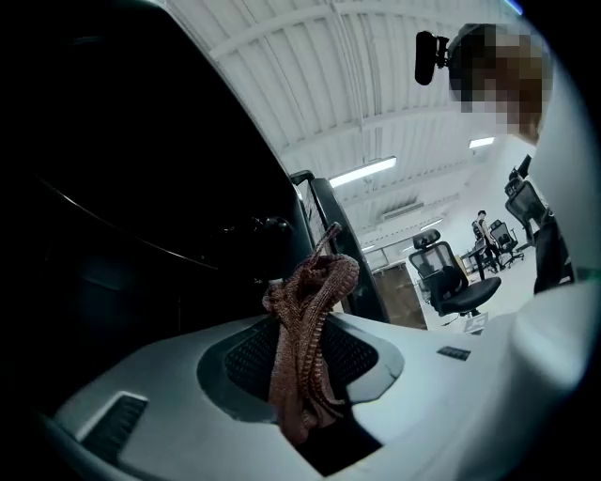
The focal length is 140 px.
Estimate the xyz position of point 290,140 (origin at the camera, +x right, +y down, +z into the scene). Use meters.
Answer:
(-0.142, -1.396, 1.793)

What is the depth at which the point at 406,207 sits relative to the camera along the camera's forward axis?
3.490 meters

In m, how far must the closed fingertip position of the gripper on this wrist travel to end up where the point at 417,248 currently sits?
1.662

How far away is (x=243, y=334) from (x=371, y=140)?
8.951ft

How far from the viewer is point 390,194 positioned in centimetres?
304.0

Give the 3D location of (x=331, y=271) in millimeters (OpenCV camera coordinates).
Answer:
(23, 25, 99)

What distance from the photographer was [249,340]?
0.064 meters

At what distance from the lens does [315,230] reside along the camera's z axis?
0.783ft

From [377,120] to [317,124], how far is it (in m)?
0.879

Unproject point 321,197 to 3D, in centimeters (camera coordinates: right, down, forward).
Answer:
(3.8, -7.2, 24.7)

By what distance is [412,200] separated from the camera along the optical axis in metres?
3.348

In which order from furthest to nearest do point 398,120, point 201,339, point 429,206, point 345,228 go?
point 429,206, point 398,120, point 345,228, point 201,339

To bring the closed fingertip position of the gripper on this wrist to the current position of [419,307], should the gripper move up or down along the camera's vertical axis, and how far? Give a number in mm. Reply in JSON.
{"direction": "down", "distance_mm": 706}

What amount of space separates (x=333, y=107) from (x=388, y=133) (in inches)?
41.37

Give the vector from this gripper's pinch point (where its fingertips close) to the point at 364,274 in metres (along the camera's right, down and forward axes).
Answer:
(0.078, -0.004, 0.068)

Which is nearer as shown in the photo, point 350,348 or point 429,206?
point 350,348

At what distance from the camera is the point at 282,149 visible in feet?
6.203

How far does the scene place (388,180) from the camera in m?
2.753

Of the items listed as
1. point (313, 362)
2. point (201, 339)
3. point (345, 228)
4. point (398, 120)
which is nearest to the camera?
point (201, 339)

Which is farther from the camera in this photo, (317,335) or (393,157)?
(393,157)

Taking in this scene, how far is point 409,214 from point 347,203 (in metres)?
2.188

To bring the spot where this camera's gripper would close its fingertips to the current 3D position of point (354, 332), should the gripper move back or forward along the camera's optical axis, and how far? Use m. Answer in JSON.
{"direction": "back", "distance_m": 0.046}

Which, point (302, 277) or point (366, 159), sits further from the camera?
point (366, 159)

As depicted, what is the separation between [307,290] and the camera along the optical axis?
0.334 feet

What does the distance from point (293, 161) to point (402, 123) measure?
6.326 ft

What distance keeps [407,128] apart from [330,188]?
2.857 metres

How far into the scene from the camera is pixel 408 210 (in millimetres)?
3437
